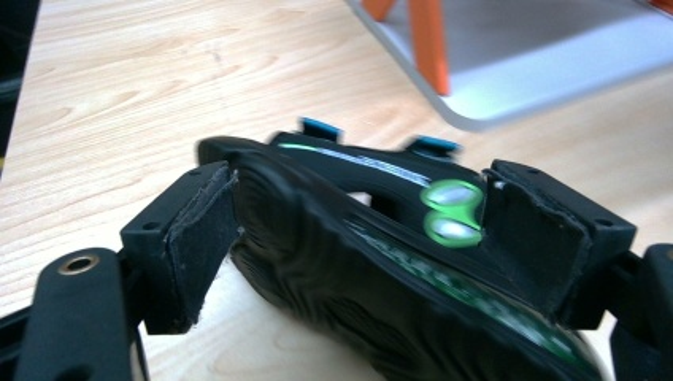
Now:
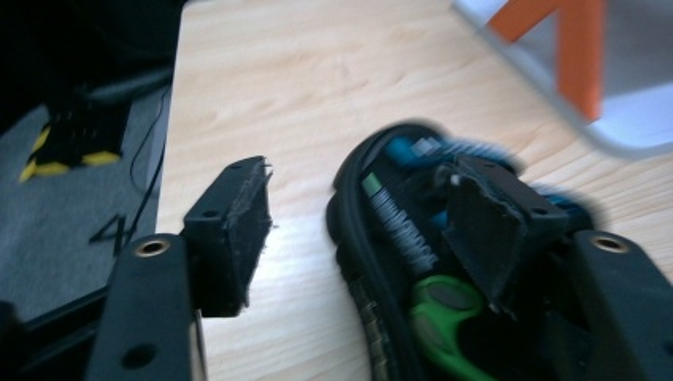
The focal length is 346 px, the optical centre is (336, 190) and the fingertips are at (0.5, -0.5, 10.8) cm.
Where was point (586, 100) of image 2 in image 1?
[437, 79]
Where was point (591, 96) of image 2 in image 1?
[438, 73]
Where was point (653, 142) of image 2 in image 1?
[496, 115]
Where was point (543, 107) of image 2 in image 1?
[405, 84]
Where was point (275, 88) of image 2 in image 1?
[140, 77]
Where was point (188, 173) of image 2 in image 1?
[31, 177]
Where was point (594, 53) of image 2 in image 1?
[438, 36]
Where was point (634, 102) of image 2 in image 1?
[479, 78]
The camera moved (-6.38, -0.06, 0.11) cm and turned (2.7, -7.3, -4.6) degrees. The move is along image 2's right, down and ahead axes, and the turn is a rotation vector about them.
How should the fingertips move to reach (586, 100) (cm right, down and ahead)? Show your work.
Match in image 1: (437, 79)
Lens distortion: small
Corrected for the turn = (437, 79) rotated by (-2.7, 7.3, 4.6) degrees = (494, 102)
Disparity in x = 494 − 586 = -92 px
Pixels from centre = 494 − 336 = 158 px
Depth = (focal length × move right − pixels from centre × move ahead) ÷ disparity = (346 × (-6.38) − 158 × 0.11) ÷ (-92) = (-2207.48 − 17.38) ÷ (-92) = -2224.86 ÷ (-92) = 24.2 cm
Right of the camera ≈ 17.7 cm
Down from the camera ≈ -6.4 cm
From the fingertips = (right, down, depth) − fingertips = (17.7, -6.4, 24.2) − (0.5, -0.5, 10.8) = (17.2, -5.9, 13.4) cm
Between the fingers? no
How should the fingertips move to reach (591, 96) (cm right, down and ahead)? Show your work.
Match in image 1: (438, 73)
Lens distortion: small
Corrected for the turn = (438, 73) rotated by (-2.7, 7.3, 4.6) degrees = (495, 96)
Disparity in x = 495 − 591 = -96 px
Pixels from centre = 495 − 336 = 159 px
Depth = (focal length × move right − pixels from centre × move ahead) ÷ disparity = (346 × (-6.38) − 159 × 0.11) ÷ (-96) = (-2207.48 − 17.49) ÷ (-96) = -2224.97 ÷ (-96) = 23.2 cm
Right of the camera ≈ 17.3 cm
Down from the camera ≈ -6.4 cm
From the fingertips = (right, down, depth) − fingertips = (17.3, -6.4, 23.2) − (0.5, -0.5, 10.8) = (16.8, -5.9, 12.4) cm
Between the fingers? no
